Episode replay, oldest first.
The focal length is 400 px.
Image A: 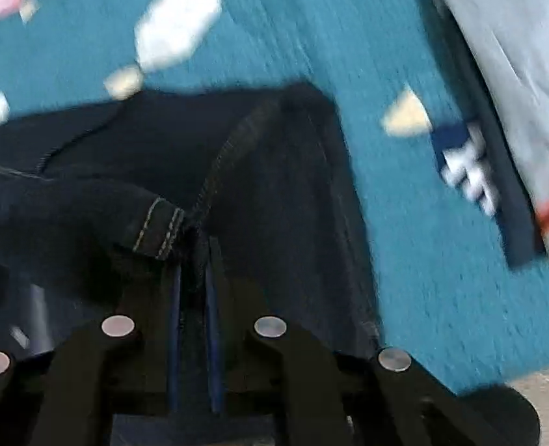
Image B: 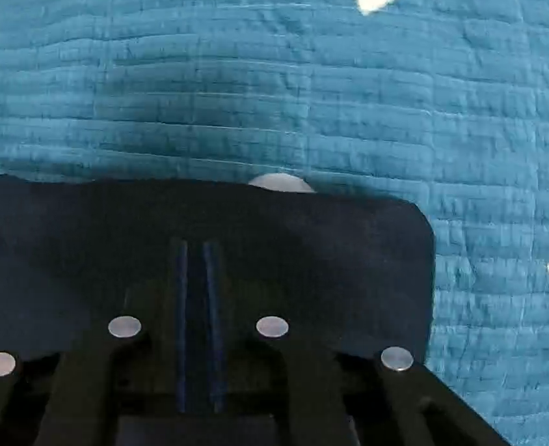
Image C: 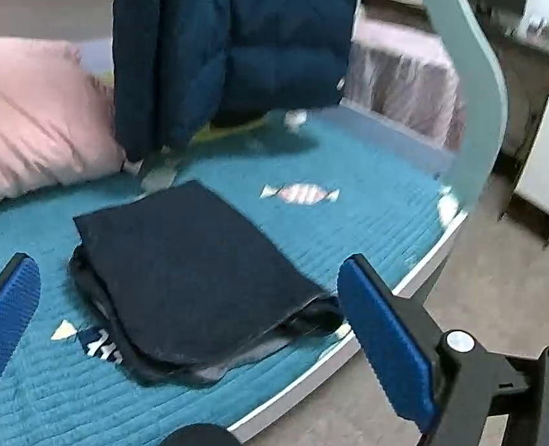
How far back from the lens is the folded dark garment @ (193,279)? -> 530mm.
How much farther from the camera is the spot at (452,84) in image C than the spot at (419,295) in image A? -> 683mm.
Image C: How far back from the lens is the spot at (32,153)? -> 595mm.
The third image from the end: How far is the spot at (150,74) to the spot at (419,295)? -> 301mm.
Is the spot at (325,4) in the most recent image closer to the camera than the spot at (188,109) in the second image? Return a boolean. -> False
